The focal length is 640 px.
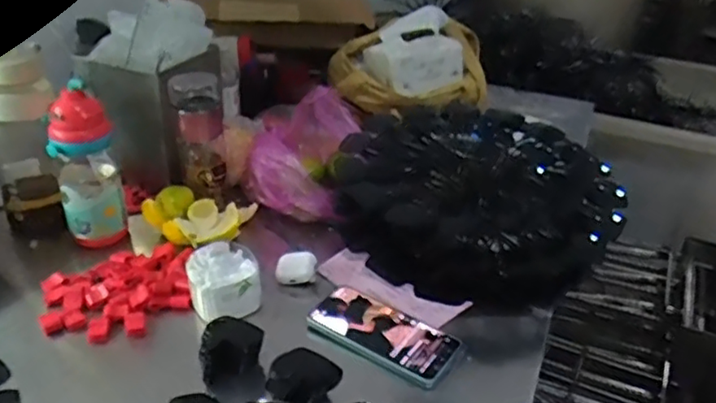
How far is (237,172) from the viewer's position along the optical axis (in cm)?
94.8

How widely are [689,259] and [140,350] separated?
3.698 feet

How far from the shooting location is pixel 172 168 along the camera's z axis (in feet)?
2.968

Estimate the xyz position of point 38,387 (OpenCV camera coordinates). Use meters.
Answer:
(-0.319, 0.186, 0.641)

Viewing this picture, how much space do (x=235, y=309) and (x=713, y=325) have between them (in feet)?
3.323

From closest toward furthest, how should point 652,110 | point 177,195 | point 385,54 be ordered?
point 177,195 < point 385,54 < point 652,110

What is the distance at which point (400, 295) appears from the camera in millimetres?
765

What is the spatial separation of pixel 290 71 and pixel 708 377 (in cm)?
98.6

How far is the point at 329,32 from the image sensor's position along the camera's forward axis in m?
1.241

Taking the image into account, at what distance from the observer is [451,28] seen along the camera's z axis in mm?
1122

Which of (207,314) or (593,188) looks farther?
(593,188)

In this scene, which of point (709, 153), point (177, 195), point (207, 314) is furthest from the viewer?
point (709, 153)

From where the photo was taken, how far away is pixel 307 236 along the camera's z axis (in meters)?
0.876

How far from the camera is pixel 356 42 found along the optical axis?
3.835 feet

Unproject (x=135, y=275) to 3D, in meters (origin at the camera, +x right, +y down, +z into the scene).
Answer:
(-0.268, 0.090, 0.772)

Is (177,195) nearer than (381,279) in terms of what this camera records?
No

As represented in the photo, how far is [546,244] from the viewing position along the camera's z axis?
85.0 cm

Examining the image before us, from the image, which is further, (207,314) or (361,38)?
(361,38)

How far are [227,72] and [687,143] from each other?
996mm

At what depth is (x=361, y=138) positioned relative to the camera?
90.2 cm

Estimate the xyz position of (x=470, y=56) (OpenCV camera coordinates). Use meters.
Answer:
(0.200, -0.258, 1.142)

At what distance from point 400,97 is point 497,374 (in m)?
0.488

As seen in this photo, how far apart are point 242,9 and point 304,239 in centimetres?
49.7
